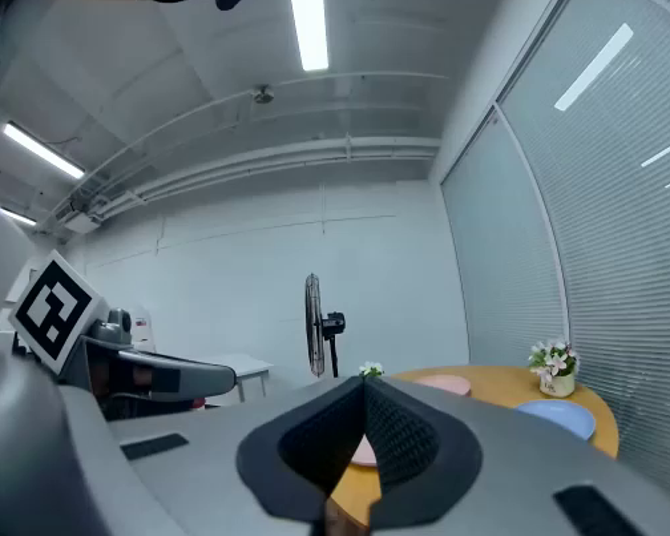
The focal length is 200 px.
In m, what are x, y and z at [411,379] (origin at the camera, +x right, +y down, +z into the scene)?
(0.373, 0.563, 0.874)

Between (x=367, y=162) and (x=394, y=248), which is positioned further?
(x=367, y=162)

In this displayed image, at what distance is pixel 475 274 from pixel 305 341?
176.5 cm

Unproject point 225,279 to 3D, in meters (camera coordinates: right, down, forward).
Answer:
(-1.305, 0.131, 2.281)

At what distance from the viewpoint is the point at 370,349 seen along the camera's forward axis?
188.1cm

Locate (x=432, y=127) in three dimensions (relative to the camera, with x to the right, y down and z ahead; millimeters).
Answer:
(1130, -1742, 1998)

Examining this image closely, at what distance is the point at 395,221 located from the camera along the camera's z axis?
219.0 centimetres

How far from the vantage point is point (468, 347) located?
64.20 inches

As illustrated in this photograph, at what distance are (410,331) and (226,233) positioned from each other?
243.8 cm

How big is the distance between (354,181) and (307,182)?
0.582 m

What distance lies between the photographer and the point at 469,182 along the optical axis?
4.782ft

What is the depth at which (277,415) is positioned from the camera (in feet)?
0.210

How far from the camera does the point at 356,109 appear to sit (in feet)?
6.971

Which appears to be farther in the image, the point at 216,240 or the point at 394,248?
the point at 216,240

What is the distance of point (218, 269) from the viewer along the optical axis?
232.4 cm

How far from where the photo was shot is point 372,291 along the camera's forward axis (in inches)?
79.39

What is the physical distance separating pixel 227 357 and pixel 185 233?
182.4cm

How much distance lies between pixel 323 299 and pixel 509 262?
1.687 m

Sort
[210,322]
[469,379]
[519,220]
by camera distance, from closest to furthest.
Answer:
[469,379] < [519,220] < [210,322]

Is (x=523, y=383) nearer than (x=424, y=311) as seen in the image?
Yes

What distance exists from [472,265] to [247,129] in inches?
120.04

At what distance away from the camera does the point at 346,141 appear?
6.338ft

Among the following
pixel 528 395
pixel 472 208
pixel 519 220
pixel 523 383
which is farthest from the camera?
pixel 472 208
